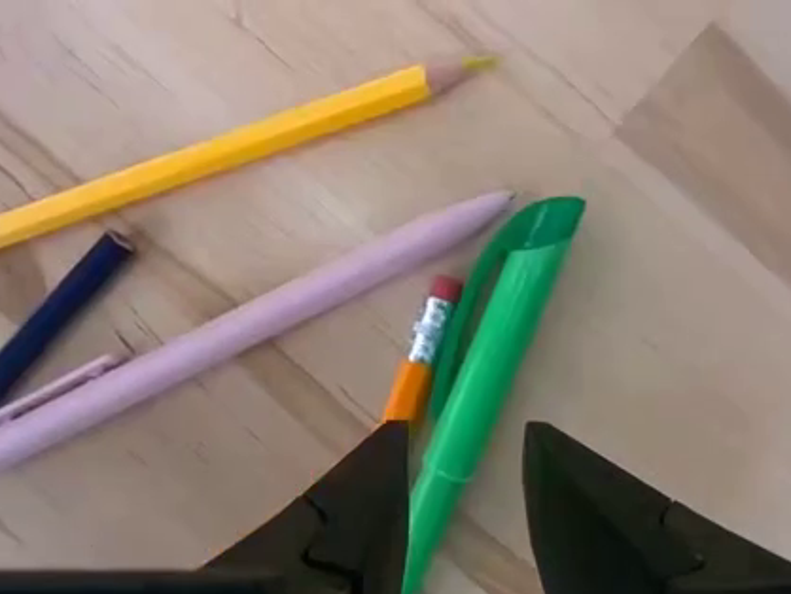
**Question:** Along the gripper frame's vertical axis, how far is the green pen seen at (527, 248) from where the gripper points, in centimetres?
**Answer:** up: 3.1 centimetres

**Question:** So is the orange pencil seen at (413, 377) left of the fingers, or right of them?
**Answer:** left

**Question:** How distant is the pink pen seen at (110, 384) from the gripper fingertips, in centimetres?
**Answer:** 9.1 centimetres

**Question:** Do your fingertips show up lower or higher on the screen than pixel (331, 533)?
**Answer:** higher

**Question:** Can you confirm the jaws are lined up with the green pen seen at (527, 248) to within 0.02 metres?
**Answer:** no

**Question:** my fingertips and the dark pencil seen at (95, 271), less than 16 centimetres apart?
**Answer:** yes

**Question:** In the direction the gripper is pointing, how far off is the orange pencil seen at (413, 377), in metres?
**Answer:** 0.030 metres

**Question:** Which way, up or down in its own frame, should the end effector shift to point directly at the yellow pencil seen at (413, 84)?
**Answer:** up

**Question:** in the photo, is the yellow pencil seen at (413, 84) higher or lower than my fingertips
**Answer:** higher

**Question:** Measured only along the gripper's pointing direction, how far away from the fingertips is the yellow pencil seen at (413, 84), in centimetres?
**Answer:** 5.0 centimetres

